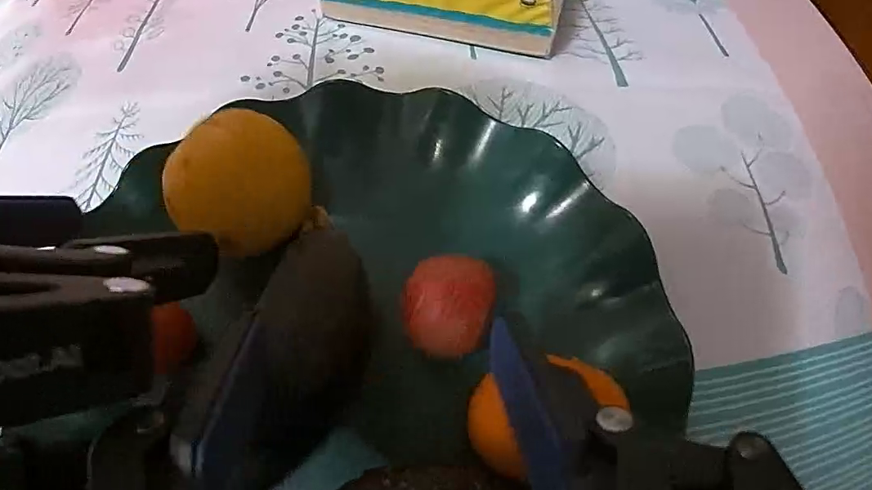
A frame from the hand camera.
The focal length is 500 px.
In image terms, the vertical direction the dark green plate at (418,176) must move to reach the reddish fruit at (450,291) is down.
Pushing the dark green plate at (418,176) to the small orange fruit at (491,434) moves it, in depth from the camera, closer
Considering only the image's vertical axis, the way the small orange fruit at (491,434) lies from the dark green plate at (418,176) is down.
